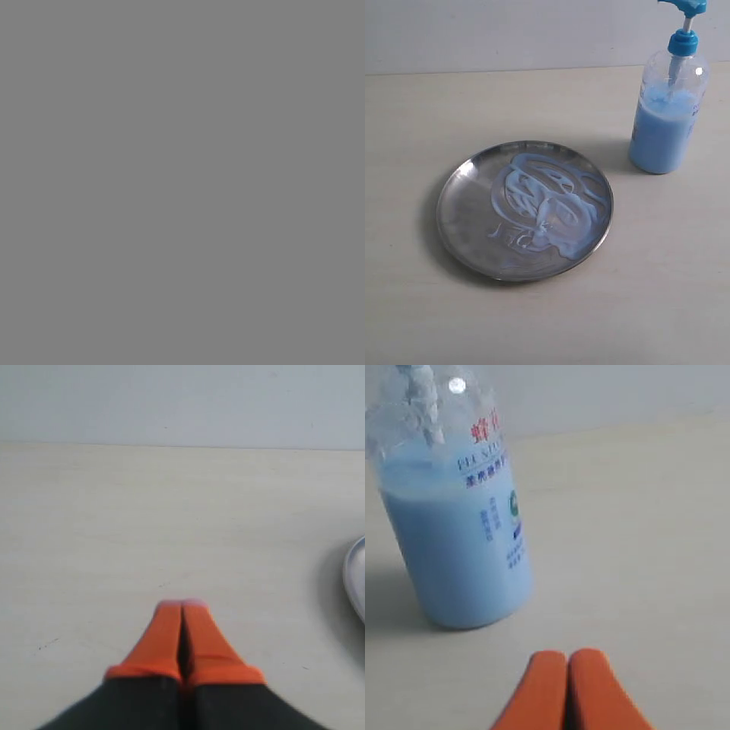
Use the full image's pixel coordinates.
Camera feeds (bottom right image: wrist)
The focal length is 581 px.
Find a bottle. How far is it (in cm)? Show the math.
Position in the image: (459, 538)
Opposite edges: (374, 463), (501, 433)
Size in the image = √((501 − 374)² + (463 − 433)²) = 130 px
True size ≈ 7.9 cm
Depth = focal length × true size / size in the image = 581 × 7.9 / 130 = 35.3 cm
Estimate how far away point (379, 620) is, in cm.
43.9
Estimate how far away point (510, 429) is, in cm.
69.2
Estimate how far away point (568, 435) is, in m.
0.68
